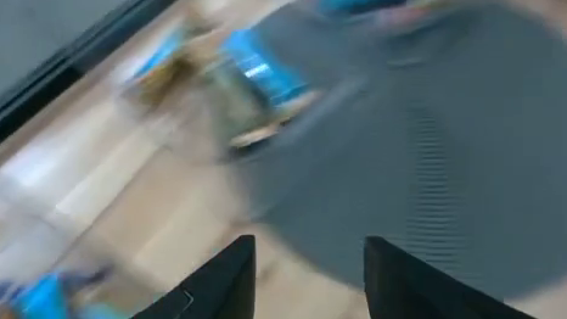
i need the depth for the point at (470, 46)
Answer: roughly 410 millimeters
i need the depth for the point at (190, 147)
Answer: roughly 353 millimeters
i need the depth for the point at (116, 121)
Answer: roughly 372 millimeters
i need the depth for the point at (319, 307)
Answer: roughly 275 millimeters
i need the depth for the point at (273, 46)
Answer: roughly 417 millimeters
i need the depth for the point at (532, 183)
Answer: roughly 325 millimeters
